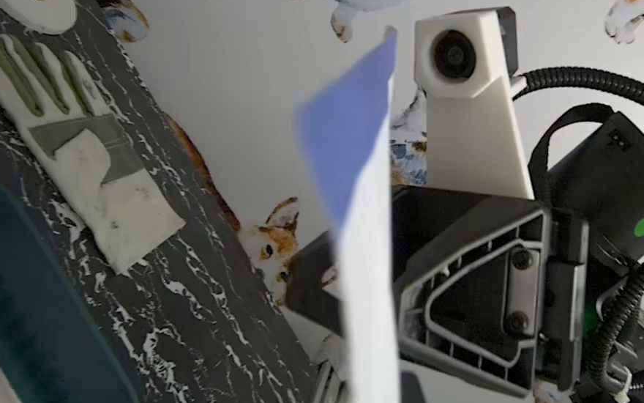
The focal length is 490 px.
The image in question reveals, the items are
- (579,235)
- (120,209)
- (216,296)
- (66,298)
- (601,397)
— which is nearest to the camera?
(579,235)

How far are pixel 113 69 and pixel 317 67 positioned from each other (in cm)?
27.8

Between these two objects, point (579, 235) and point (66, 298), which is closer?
point (579, 235)

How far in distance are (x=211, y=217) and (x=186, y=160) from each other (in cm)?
8.9

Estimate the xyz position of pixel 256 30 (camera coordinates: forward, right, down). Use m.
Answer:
(0.758, -0.099, -0.252)

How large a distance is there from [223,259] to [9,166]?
294mm

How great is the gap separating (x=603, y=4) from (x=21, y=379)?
757 mm

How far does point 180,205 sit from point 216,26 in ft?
0.884

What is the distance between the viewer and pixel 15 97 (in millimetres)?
523

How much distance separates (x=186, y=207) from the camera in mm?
703

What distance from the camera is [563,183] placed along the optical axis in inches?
9.98

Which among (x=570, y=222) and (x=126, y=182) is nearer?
(x=570, y=222)

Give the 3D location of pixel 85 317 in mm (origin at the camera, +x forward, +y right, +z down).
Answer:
(410, -169, 75)

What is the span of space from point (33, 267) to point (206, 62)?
45.5cm

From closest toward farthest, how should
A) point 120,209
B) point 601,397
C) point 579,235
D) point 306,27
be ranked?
point 579,235
point 601,397
point 120,209
point 306,27

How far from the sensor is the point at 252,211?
0.822 m

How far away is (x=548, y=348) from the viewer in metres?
0.185

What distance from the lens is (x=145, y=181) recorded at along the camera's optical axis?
645 millimetres

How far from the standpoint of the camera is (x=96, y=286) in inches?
20.41

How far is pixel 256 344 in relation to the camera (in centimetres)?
69.8

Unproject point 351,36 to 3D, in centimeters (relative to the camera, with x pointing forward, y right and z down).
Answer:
(72.6, 4.7, -23.9)

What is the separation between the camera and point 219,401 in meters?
0.592
